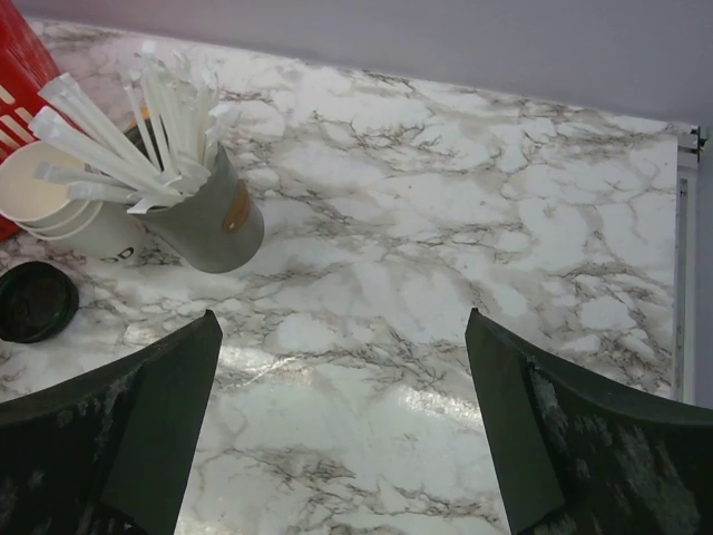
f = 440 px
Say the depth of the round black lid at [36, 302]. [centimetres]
49.8 centimetres or so.

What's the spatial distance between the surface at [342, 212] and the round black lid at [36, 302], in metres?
Around 0.370 metres, point to point.

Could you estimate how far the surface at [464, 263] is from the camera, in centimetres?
The depth is 50.4 centimetres.

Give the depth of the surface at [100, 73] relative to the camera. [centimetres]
The surface at [100, 73] sits about 63.1 centimetres away.

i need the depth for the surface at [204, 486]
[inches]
The surface at [204, 486] sits about 17.3 inches away.

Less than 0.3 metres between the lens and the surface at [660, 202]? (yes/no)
no

